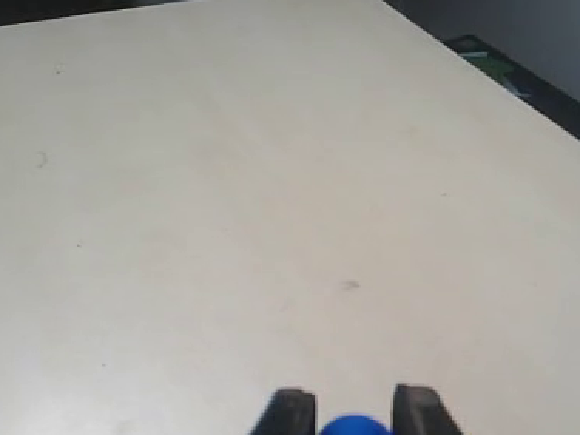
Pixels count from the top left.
The spot at (84, 246) lies at roughly 40.4 centimeters from the camera.
From the spot at (266, 426) to the spot at (127, 48) it is 54.3 centimeters.
From where the picture was taken, the spot at (266, 426) is about 10.1 centimeters away.
Measured point to point, the spot at (517, 42) and the spot at (432, 253) are 79.6 centimeters apart.
The spot at (389, 145) and the spot at (213, 329) sit about 18.9 centimeters from each other.
Out of the spot at (517, 42) and the spot at (389, 145), the one further from the camera is the spot at (517, 42).
